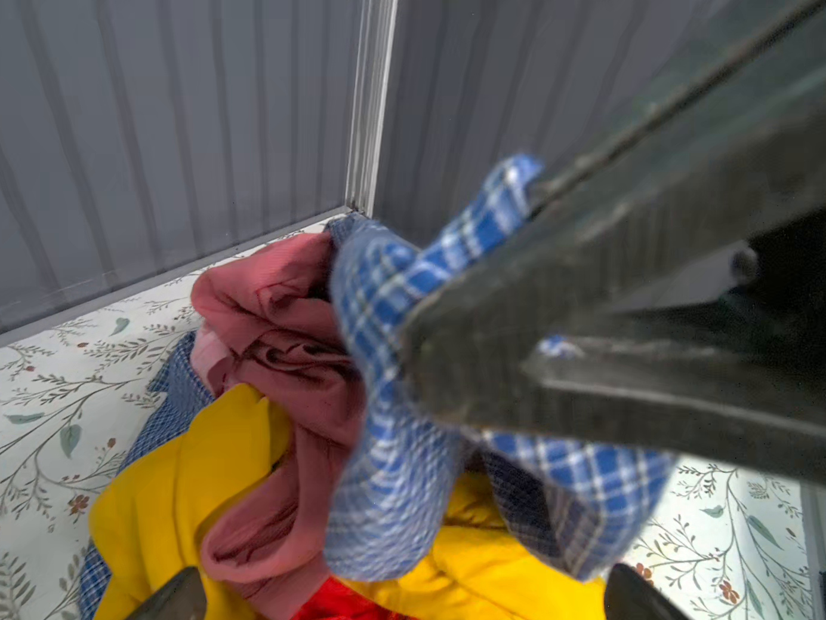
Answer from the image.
Can you tell me whether the cloth @ (480, 591) is more than 20 cm from the gripper's fingertips in a straight line?
no
hey, is the gripper to the right of the dusty-rose garment @ (269, 341) right now?
yes
Picture-wise, does getting the cloth @ (480, 591) to the dusty-rose garment @ (269, 341) require moving it down or up?
up
